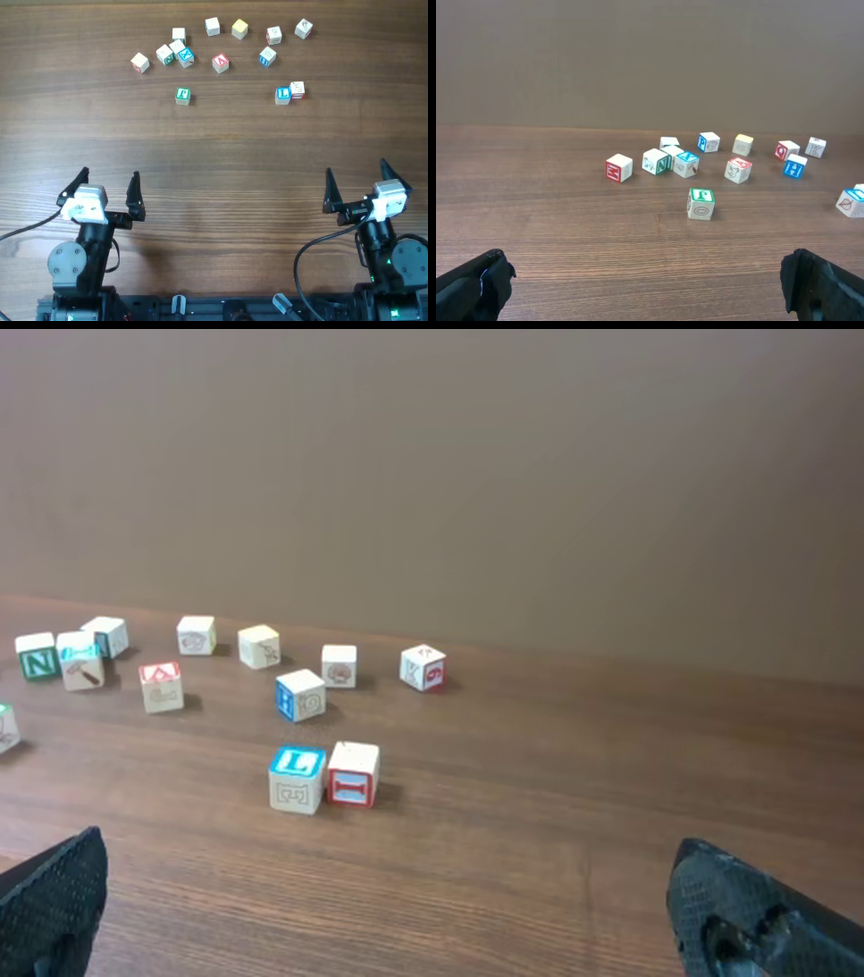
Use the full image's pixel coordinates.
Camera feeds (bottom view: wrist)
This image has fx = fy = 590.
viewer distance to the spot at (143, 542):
62.4 centimeters
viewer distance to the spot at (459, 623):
63.0 centimeters
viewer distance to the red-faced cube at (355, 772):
37.4 centimeters
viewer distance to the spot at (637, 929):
32.0 centimeters
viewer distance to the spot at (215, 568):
62.8 centimeters
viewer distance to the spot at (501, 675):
57.4 centimeters
